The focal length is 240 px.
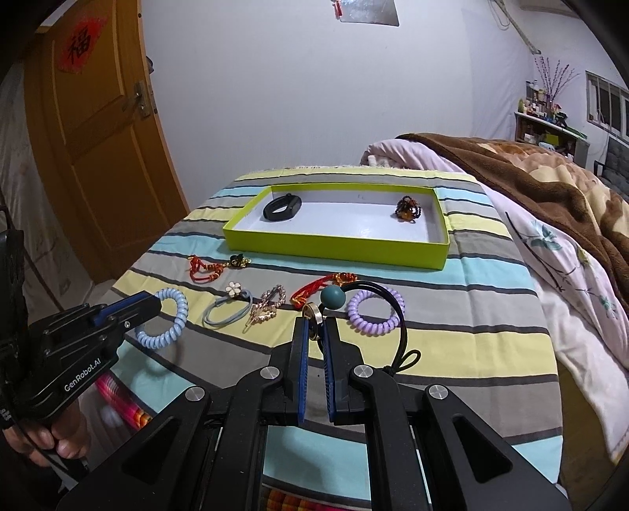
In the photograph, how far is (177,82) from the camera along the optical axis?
2.983 feet

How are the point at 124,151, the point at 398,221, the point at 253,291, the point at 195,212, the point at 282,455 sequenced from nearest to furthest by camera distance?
the point at 282,455
the point at 253,291
the point at 398,221
the point at 195,212
the point at 124,151

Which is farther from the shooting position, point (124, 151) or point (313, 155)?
point (313, 155)

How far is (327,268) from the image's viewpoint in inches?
10.58

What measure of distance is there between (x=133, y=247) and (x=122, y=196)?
33.0 centimetres

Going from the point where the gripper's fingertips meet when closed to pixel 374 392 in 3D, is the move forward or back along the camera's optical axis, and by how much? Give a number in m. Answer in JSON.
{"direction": "back", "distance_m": 0.065}

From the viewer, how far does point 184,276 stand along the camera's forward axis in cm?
29.6

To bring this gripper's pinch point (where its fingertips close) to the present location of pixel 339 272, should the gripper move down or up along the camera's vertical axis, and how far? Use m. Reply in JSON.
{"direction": "up", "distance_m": 0.027}

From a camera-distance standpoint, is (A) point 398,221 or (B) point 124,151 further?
(B) point 124,151

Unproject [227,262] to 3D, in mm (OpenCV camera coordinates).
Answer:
(-112, -2, 305)

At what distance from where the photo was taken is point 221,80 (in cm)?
97.3

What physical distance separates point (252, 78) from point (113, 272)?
1.490 meters

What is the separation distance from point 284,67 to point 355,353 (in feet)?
4.733

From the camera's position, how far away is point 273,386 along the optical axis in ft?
0.232

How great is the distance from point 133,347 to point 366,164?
2.828 ft

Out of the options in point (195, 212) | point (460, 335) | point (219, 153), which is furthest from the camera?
point (219, 153)

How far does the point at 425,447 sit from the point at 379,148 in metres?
0.837

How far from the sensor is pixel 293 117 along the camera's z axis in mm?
1193

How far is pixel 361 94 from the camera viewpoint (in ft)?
3.791

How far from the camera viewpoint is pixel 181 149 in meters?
1.170

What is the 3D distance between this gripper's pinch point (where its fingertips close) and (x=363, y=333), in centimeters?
8.4

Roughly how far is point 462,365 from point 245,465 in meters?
0.180

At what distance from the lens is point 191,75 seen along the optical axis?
2.975ft

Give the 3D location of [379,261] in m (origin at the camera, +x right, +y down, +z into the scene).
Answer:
(0.073, -0.003, 0.258)

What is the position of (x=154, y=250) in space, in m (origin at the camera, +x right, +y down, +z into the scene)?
(-0.286, -0.024, 0.369)

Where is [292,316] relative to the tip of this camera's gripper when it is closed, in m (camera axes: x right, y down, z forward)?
(-0.020, 0.013, 0.094)

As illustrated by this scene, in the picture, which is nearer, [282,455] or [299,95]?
[282,455]
